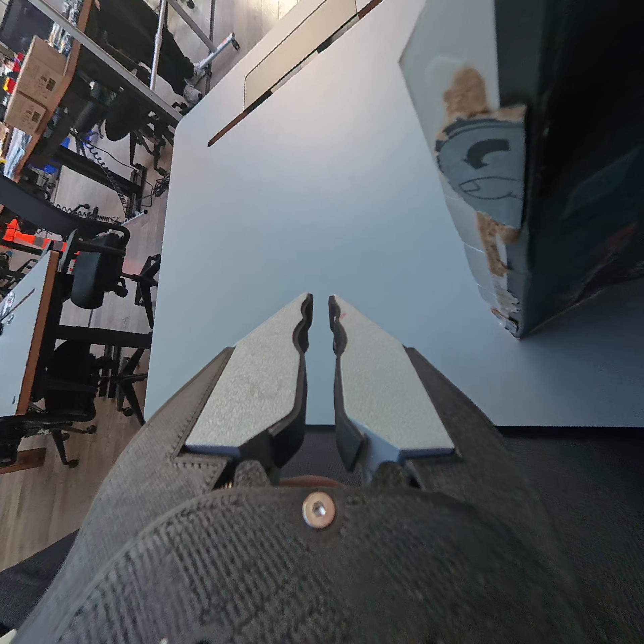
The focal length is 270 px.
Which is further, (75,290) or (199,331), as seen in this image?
(75,290)

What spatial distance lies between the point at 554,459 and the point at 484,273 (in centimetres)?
17.6

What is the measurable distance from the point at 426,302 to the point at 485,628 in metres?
0.260

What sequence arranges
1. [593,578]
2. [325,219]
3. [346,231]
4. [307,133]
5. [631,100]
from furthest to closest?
[307,133], [325,219], [346,231], [593,578], [631,100]

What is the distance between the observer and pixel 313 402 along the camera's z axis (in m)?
0.326

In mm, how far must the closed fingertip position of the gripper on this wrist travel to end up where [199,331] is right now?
400

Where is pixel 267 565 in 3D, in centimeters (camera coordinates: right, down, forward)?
(-0.9, 3.9, 4.3)

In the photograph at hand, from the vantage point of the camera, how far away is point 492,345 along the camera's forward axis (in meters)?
0.237

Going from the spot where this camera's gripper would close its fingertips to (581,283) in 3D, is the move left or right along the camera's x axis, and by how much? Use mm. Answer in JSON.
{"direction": "right", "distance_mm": 141}

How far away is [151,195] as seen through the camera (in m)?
2.497

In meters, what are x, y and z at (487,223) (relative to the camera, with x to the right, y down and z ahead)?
(0.049, -0.029, 0.080)

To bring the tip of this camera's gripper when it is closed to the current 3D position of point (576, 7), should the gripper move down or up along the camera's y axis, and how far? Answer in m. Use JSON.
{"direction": "up", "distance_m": 0.021}

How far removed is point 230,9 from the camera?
7.868ft

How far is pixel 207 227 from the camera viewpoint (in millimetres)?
539

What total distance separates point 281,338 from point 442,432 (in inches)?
2.32

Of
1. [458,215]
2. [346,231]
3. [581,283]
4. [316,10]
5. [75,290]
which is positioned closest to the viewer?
[458,215]

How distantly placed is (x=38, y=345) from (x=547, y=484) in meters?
1.727

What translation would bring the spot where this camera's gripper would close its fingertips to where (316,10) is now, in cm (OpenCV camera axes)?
(-1.0, -53.5, 32.5)

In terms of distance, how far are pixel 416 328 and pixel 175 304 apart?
18.91 inches

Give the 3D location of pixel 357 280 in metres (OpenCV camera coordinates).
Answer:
(0.043, -0.050, 0.326)

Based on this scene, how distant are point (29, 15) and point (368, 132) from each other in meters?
3.400

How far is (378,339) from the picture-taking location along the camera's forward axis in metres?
0.099

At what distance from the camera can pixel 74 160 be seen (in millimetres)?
2368

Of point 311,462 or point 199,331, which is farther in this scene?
point 199,331

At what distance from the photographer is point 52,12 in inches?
51.38

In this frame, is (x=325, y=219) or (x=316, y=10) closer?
(x=325, y=219)

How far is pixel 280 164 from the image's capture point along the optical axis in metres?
0.452
